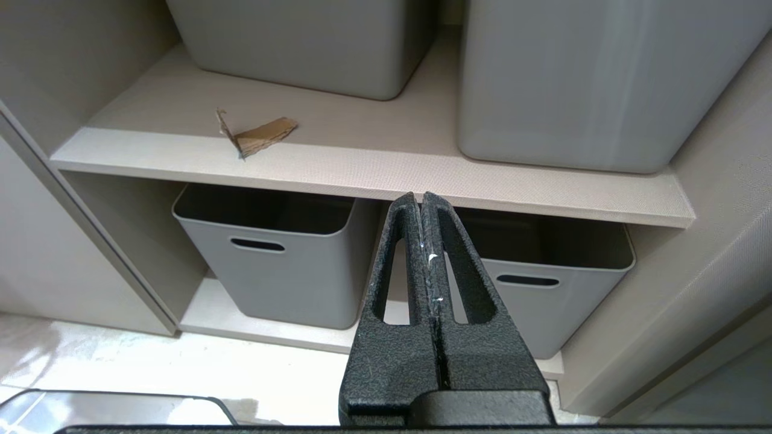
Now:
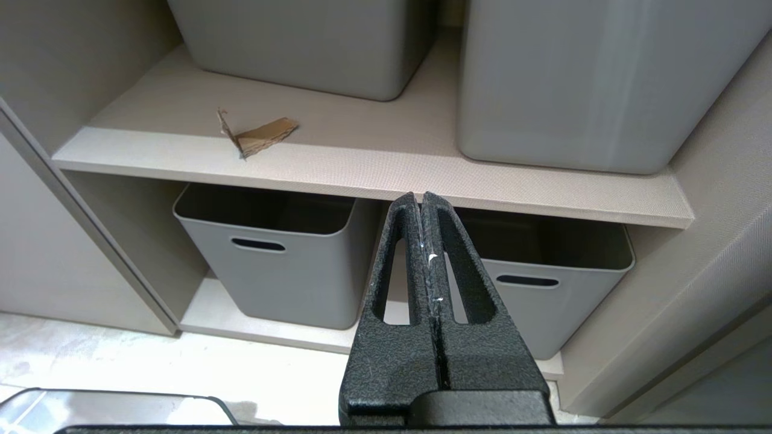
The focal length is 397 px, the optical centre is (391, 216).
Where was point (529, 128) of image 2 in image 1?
[529, 128]
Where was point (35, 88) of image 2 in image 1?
[33, 88]
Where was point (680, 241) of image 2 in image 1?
[680, 240]
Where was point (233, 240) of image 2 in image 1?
[232, 240]
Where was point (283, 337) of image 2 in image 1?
[283, 337]
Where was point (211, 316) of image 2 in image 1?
[211, 316]
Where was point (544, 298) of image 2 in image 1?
[545, 298]
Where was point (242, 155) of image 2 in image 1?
[241, 155]
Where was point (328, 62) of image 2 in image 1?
[327, 61]
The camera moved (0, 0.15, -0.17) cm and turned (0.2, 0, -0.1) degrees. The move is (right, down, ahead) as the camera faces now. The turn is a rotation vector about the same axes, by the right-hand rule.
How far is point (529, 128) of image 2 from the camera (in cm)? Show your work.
In image 1: (529, 128)
Lens distortion: small
Without the rotation = (529, 128) rotated by (-0.2, 0, 0.1) degrees = (529, 130)
Disparity in y = 130 - 128 = 2 px, too small to triangulate
Estimated depth ≈ 40.7 cm
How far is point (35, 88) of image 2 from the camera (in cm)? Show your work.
In image 1: (33, 88)
Lens distortion: small
Without the rotation = (33, 88) rotated by (-0.2, 0, 0.1) degrees = (34, 89)
Disparity in x = 34 - 35 = -1 px, too small to triangulate
Estimated depth ≈ 44.5 cm
